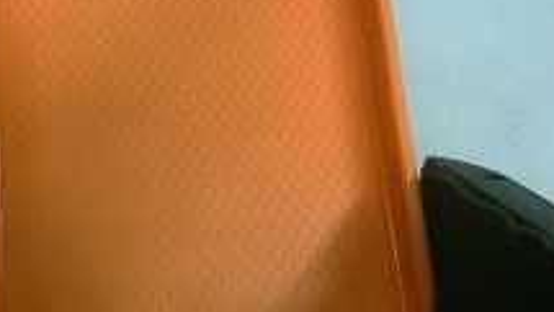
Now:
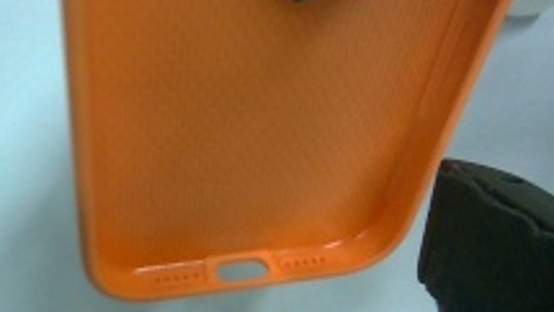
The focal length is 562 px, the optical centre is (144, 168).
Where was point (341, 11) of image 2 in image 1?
moved
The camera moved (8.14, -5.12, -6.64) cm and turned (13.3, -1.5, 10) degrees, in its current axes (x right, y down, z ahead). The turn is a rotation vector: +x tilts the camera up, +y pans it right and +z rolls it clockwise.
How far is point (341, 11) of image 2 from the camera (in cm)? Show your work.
Match in image 1: it moved, so can't triangulate
Depth ≈ 10.4 cm
